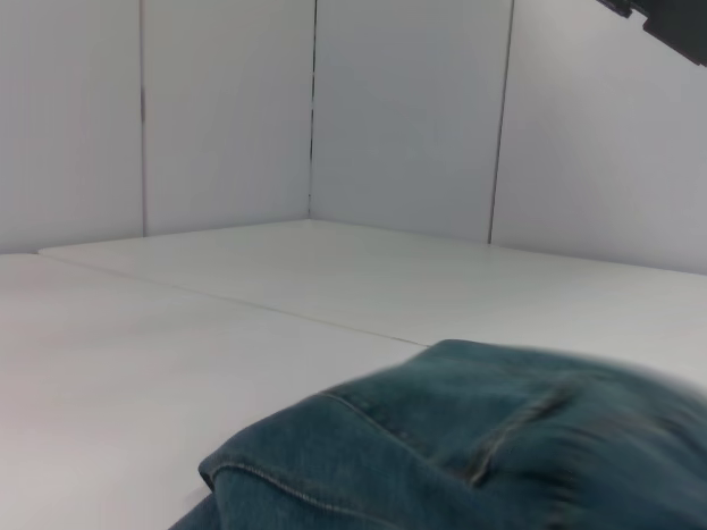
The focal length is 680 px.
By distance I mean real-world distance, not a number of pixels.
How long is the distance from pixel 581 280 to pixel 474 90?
0.39 m

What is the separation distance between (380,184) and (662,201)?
469 millimetres

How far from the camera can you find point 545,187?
42.45 inches

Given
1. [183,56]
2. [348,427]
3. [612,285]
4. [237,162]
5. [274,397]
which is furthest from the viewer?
[237,162]

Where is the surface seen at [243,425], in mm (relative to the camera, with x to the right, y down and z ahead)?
(-63, 91, 393)

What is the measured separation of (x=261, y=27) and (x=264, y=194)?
278 millimetres

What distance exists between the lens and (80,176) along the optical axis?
0.93 metres

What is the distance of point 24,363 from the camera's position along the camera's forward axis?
47.6 centimetres

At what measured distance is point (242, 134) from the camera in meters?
1.15

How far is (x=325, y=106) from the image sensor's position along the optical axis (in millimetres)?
1284

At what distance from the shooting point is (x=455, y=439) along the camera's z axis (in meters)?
0.29

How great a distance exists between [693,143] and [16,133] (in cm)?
88.9

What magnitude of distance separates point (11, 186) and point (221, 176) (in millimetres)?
345

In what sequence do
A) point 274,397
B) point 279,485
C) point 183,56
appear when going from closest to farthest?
point 279,485 → point 274,397 → point 183,56

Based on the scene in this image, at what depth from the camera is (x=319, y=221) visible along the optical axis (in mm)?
1330

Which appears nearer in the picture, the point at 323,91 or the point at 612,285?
the point at 612,285

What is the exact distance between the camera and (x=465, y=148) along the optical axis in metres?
1.14

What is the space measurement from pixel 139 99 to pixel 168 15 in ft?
0.43

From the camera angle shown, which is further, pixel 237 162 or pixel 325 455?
pixel 237 162

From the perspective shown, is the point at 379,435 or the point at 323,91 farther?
the point at 323,91

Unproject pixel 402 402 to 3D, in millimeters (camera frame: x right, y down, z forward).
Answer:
(22, 63, 313)

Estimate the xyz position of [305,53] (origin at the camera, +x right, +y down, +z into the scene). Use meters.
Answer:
(-0.086, -0.381, 1.247)

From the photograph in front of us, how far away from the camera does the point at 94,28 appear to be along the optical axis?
909 mm
